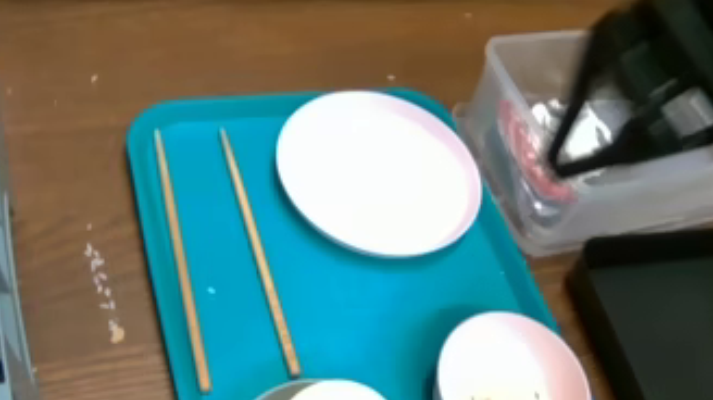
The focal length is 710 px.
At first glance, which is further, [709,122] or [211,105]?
[211,105]

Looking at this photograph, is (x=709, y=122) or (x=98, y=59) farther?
(x=98, y=59)

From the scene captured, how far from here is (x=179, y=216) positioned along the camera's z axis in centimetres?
57.5

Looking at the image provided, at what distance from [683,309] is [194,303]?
43.8 cm

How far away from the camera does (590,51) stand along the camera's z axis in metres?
0.319

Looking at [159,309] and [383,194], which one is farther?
[383,194]

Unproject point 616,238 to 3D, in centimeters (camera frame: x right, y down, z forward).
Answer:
(23.3, 3.4, 61.2)

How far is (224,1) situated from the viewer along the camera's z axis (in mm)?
756

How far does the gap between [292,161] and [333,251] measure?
0.087m

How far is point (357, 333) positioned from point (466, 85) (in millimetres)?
334

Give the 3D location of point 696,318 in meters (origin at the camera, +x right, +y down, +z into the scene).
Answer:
(0.319, 0.111, 0.629)

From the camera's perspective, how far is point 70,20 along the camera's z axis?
68.9 centimetres

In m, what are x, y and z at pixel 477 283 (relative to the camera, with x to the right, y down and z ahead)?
(0.105, 0.072, 0.600)

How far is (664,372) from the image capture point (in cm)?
58.3

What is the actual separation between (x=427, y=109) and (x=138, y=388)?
37.8 centimetres

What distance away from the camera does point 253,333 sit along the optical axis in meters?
0.527

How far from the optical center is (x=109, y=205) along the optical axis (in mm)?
574

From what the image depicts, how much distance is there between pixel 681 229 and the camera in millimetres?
645

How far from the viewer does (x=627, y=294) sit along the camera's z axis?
626 mm

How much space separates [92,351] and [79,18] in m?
0.344

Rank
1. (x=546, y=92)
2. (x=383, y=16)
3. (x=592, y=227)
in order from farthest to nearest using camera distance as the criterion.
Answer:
1. (x=383, y=16)
2. (x=546, y=92)
3. (x=592, y=227)

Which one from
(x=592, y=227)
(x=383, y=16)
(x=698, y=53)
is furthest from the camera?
(x=383, y=16)

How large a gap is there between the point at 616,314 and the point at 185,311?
0.368m
